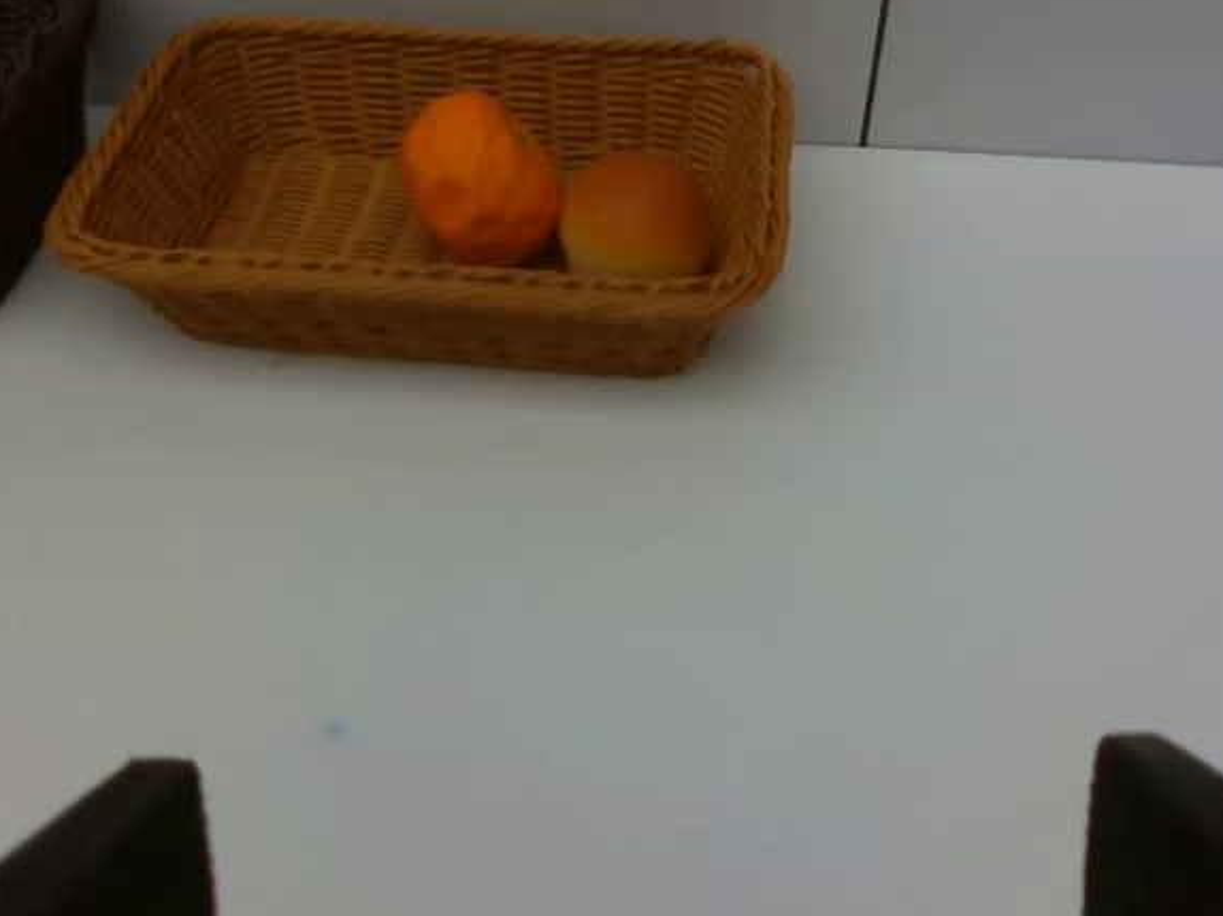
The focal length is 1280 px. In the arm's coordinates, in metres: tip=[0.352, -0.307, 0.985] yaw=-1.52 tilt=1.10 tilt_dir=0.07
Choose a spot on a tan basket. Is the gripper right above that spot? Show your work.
Tan basket: at (437, 318)
Where the gripper would land: below the picture
Error right in the picture ≈ -0.072 m
Error up in the picture ≈ 0.305 m
Picture right, in the arm's axes = (cos(yaw), sin(yaw)) = (cos(-1.52), sin(-1.52)) = (0.051, -0.999)
Picture up, in the arm's axes = (-sin(yaw), cos(yaw)) = (0.999, 0.051)
Move = error right × picture right + error up × picture up = -0.072 × (0.051, -0.999) + 0.305 × (0.999, 0.051) = (0.301, 0.087) m
New position = tip + move = (0.352, -0.307) + (0.301, 0.087) = (0.653, -0.220) m
Distance to move = √(0.301² + 0.087²) = 0.313 m
Lined up (within 0.02 m)? 0.313 ≥ 0.02, so no
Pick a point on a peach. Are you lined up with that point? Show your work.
Peach: at (636, 218)
Where the gripper would land: below the picture
Error right in the picture ≈ 0.003 m
Error up in the picture ≈ 0.343 m
Picture right, in the arm's axes = (cos(yaw), sin(yaw)) = (cos(-1.52), sin(-1.52)) = (0.051, -0.999)
Picture up, in the arm's axes = (-sin(yaw), cos(yaw)) = (0.999, 0.051)
Move = error right × picture right + error up × picture up = 0.003 × (0.051, -0.999) + 0.343 × (0.999, 0.051) = (0.343, 0.014) m
New position = tip + move = (0.352, -0.307) + (0.343, 0.014) = (0.695, -0.293) m
Distance to move = √(0.343² + 0.014²) = 0.343 m
Lined up (within 0.02 m)? 0.343 ≥ 0.02, so no
